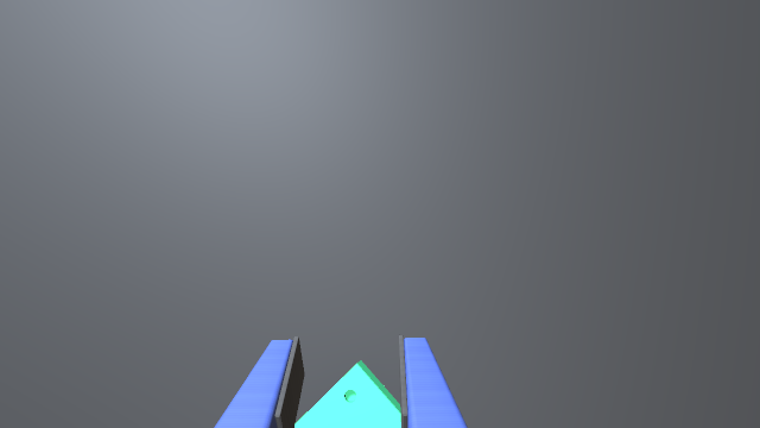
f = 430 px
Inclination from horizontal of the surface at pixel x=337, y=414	0°
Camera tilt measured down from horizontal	76°
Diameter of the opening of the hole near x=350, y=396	0.8 cm
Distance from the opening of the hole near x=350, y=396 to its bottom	0.3 cm
